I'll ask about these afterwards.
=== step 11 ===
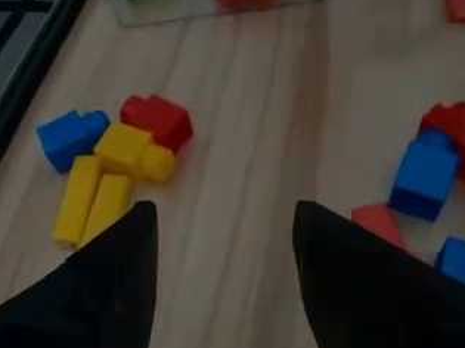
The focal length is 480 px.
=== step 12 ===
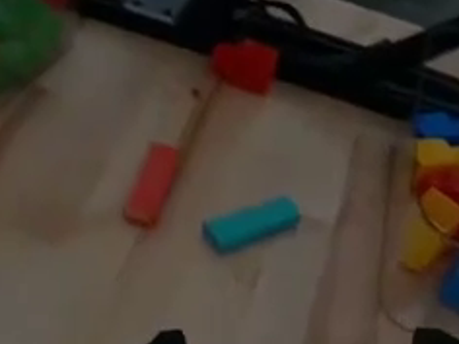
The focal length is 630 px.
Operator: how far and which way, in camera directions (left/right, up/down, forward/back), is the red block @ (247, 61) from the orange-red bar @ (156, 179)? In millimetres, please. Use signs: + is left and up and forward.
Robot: (-69, 119, 94)
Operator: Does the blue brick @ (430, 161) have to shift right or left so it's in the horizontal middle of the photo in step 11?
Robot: left
